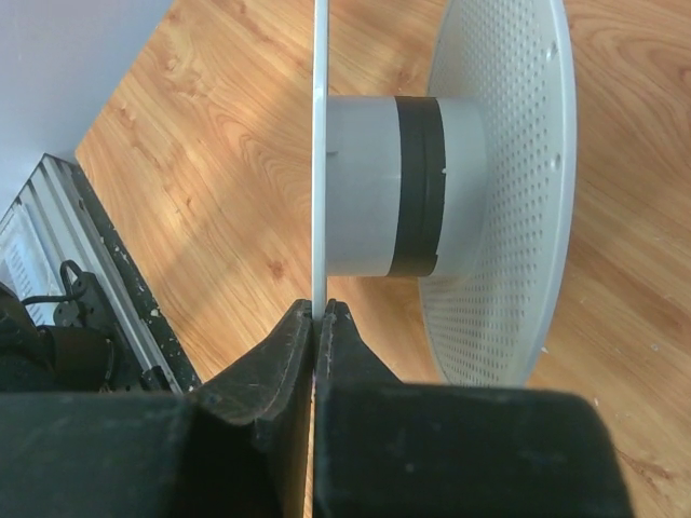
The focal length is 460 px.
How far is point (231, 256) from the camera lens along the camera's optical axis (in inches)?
15.52

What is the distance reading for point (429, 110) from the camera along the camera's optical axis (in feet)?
0.57

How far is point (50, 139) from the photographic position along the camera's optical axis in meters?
0.57

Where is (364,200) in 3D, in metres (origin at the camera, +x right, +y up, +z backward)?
(0.007, 0.021, -0.167)

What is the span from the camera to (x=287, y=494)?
0.250 ft

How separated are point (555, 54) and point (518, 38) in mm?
23

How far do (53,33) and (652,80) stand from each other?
568 millimetres

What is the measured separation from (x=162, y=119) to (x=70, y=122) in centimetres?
18.4

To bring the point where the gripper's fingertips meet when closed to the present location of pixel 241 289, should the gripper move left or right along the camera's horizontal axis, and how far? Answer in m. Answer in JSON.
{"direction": "left", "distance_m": 0.076}

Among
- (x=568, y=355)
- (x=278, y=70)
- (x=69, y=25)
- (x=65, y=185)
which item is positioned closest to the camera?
(x=568, y=355)

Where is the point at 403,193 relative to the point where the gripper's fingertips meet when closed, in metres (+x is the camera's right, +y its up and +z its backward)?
(0.031, 0.041, -0.018)

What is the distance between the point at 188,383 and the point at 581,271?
0.33 metres

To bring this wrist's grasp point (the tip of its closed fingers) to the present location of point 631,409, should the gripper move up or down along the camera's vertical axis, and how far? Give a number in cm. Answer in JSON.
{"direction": "down", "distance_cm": 6.0}

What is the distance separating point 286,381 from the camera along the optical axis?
8.3cm

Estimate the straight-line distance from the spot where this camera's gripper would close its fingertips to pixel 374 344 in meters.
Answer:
0.17

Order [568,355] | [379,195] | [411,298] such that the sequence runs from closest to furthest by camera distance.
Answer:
[379,195]
[568,355]
[411,298]

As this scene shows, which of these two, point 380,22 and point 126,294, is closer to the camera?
point 380,22

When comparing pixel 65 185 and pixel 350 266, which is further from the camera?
pixel 65 185

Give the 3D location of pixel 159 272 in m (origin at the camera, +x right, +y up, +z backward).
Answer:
(-0.177, -0.013, -0.435)

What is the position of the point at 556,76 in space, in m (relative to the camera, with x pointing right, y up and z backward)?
(0.054, 0.047, -0.118)

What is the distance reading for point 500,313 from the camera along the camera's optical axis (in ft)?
0.49

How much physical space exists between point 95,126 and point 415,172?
511 millimetres

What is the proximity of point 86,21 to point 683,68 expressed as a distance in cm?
56.3

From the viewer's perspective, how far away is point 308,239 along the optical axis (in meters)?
0.36

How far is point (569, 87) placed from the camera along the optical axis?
0.12 metres

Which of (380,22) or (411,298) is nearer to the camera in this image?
(411,298)

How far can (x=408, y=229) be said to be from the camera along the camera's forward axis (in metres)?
0.17
